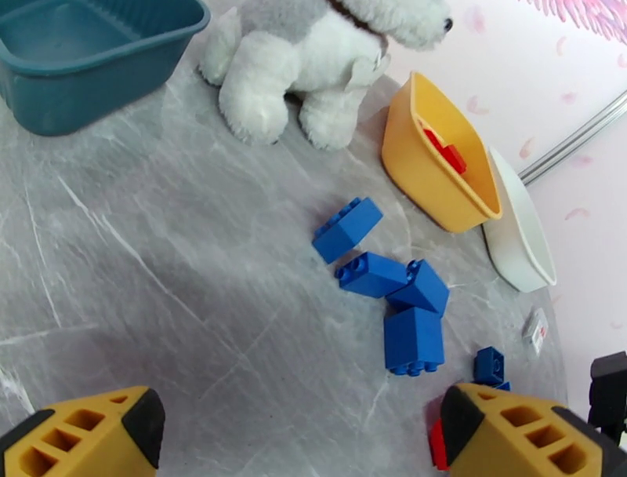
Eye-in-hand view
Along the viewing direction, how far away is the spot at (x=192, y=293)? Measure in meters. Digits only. 0.168
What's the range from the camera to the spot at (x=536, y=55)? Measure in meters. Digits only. 0.426
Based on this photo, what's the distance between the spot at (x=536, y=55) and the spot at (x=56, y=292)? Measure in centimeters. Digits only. 76.7
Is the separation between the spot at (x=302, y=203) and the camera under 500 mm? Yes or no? Yes
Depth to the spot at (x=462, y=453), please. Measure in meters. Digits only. 0.073
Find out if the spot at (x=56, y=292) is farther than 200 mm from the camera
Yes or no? No
